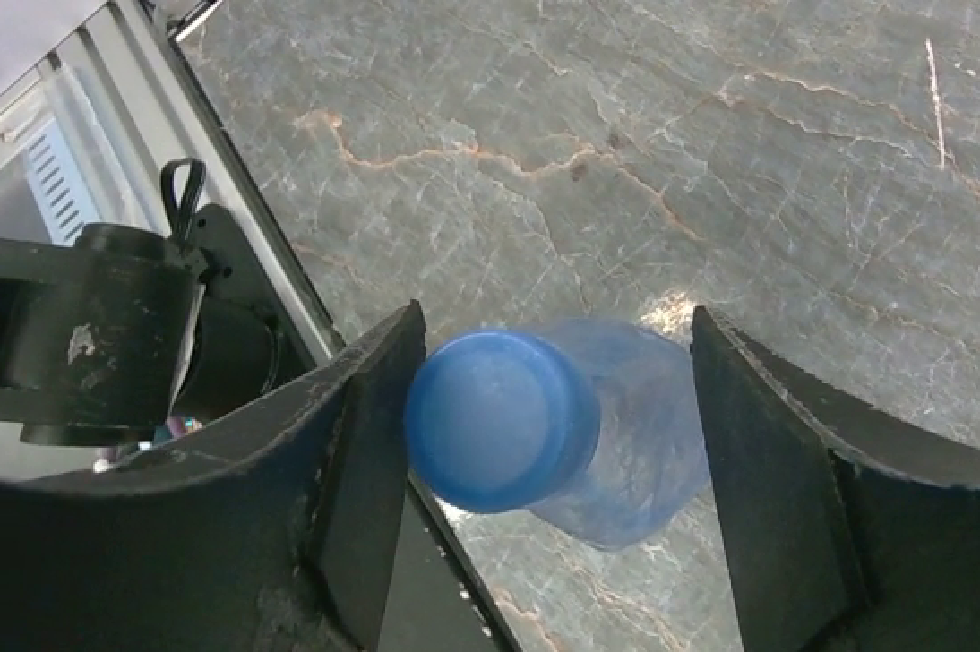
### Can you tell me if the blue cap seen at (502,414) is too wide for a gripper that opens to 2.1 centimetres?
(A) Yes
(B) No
A

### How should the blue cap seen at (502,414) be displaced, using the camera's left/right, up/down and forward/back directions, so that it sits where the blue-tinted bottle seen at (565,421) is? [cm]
right by 1.1 centimetres, down by 0.1 centimetres, back by 0.2 centimetres

